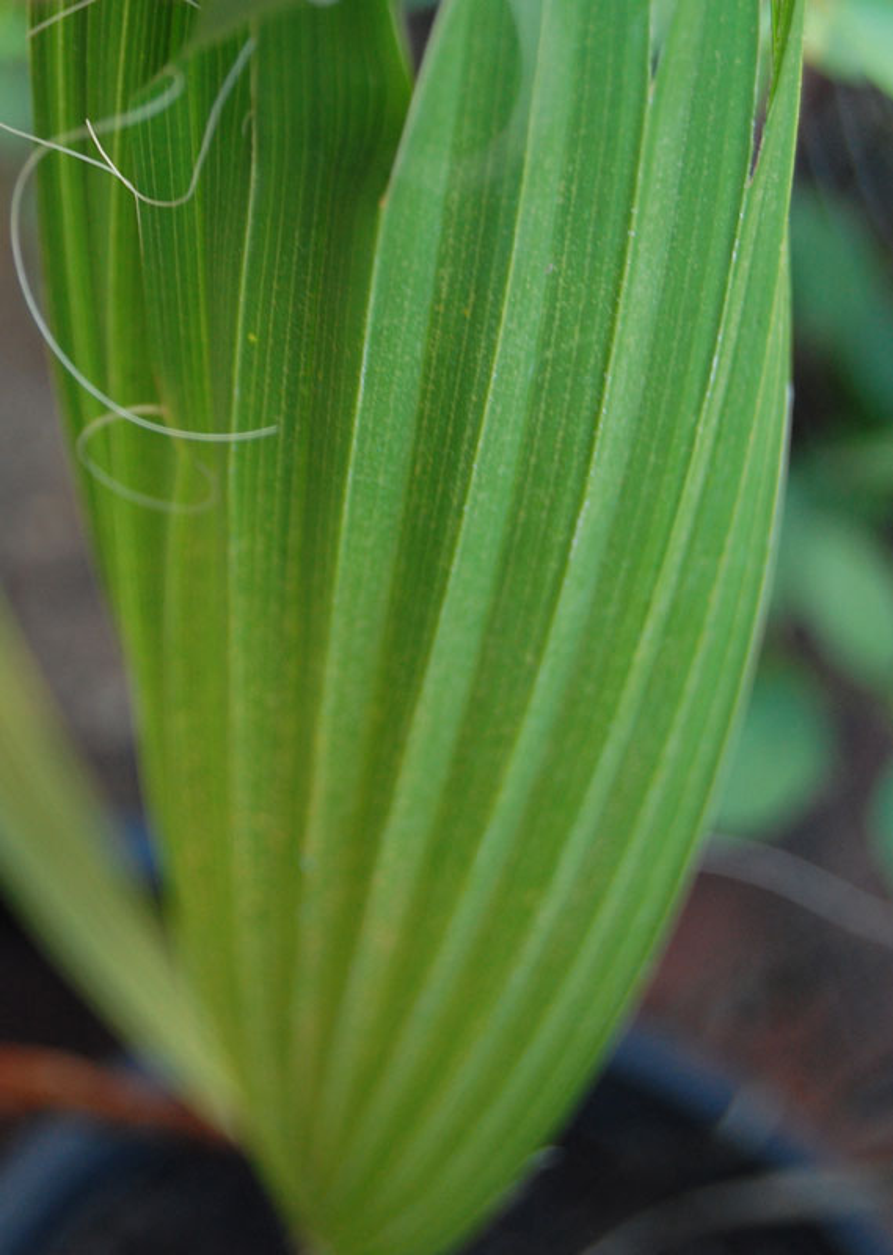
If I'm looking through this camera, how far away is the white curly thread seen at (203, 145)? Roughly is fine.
Close to 0.22 m.

